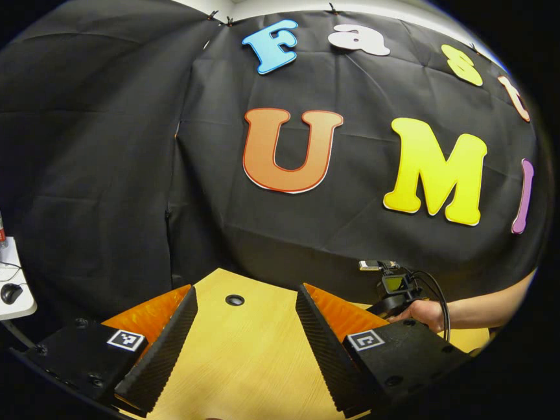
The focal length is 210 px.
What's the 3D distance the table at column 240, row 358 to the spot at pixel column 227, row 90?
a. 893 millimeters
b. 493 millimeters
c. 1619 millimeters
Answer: a
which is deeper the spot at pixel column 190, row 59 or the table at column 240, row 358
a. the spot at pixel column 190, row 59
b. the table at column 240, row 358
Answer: a
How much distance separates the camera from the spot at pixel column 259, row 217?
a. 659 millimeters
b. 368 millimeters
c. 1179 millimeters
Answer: a
